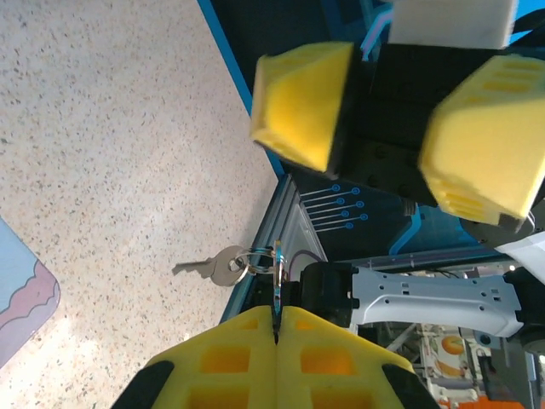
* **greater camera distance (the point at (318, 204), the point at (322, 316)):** The point at (318, 204)
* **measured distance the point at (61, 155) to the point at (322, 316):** 13.1 inches
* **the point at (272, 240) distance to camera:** 23.1 inches
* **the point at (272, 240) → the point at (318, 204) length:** 8.5 inches
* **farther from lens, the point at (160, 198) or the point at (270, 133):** The point at (160, 198)
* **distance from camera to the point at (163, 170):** 14.8 inches
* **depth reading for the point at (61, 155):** 10.6 inches
